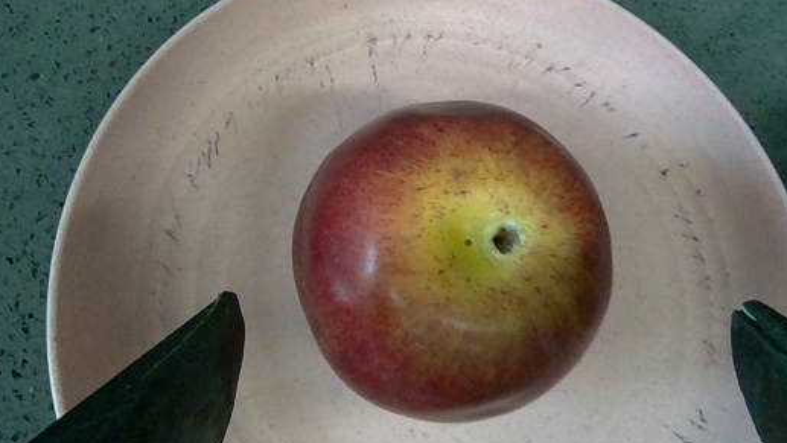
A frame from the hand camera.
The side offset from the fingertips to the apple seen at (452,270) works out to 0.4 cm left.
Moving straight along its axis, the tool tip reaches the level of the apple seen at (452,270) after 2.0 cm.
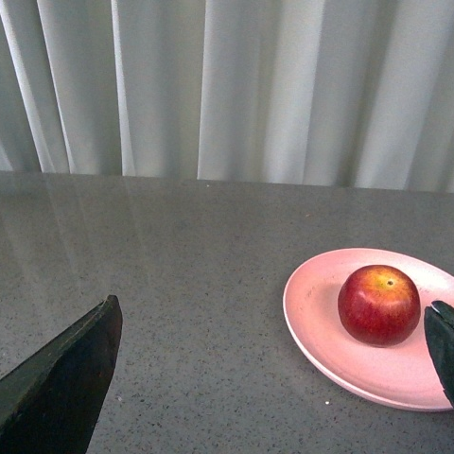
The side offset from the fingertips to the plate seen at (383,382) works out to 13.0 cm right.
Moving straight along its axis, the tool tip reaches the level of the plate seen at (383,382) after 15.5 cm.
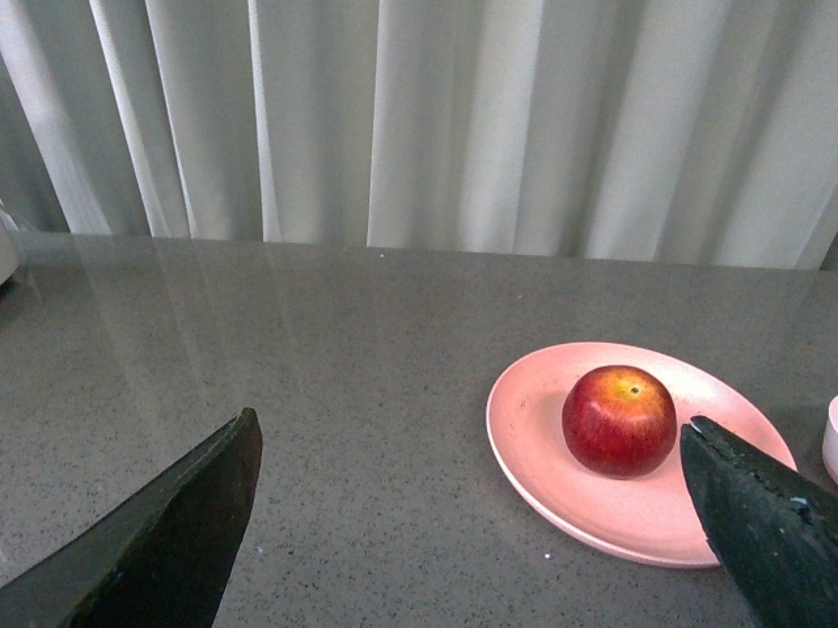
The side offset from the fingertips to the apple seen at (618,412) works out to 12.9 cm right.
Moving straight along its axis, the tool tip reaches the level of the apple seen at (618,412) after 20.1 cm.
